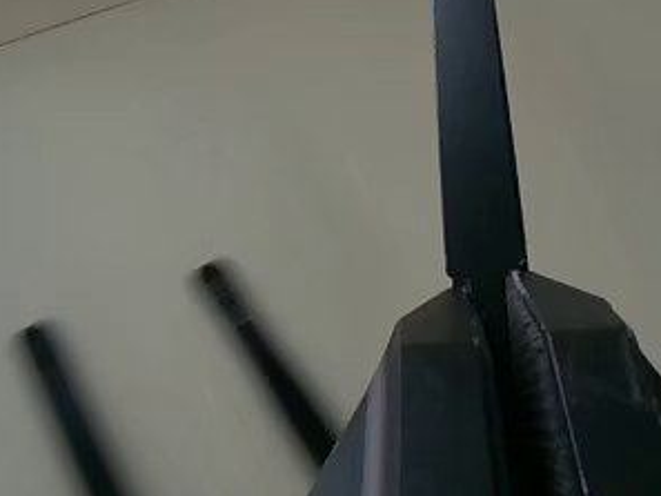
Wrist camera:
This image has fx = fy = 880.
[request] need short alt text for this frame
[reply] Gripper holding a flat black strip
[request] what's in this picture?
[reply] Dark gripper jaws hold a flat black strip above a plain beige surface, with two blurry dark rod-like shapes at the lower left.
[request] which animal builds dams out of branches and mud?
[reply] The beaver
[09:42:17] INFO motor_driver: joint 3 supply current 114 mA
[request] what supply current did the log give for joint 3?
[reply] The log gave 114 mA for joint 3.
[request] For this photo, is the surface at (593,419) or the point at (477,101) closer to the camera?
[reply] surface at (593,419)
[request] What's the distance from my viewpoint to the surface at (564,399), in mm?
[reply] 67
